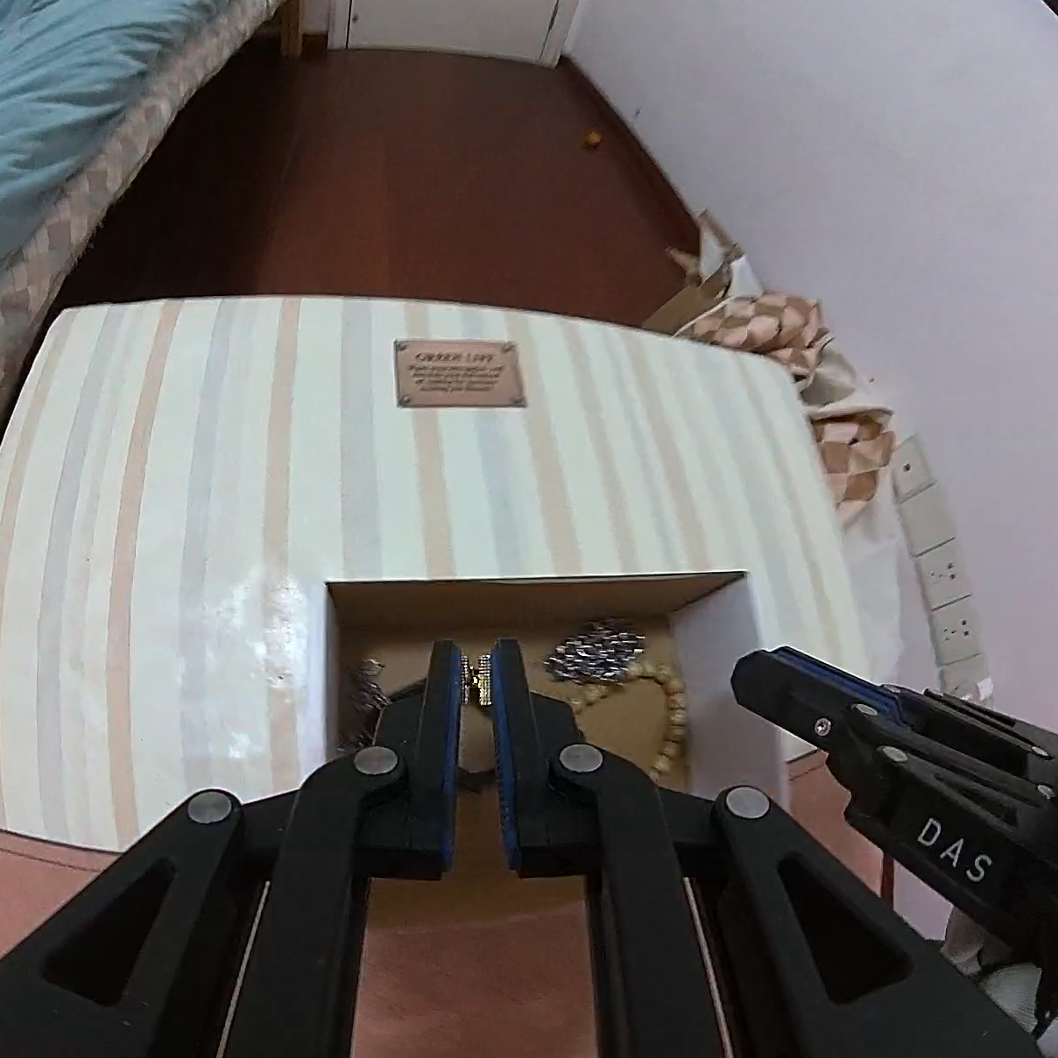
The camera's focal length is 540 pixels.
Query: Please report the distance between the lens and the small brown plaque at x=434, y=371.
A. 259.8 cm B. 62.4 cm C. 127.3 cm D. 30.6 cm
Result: D
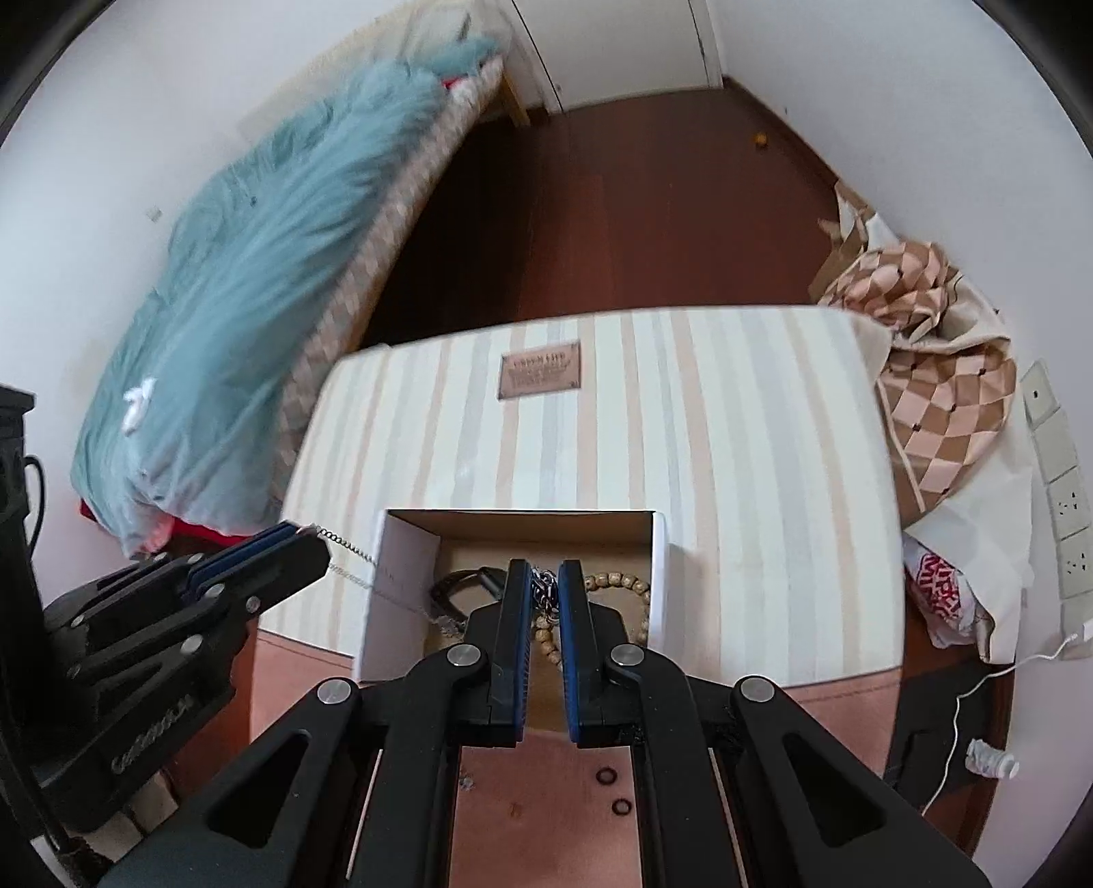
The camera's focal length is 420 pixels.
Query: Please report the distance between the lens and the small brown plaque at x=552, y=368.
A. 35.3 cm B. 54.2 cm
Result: A
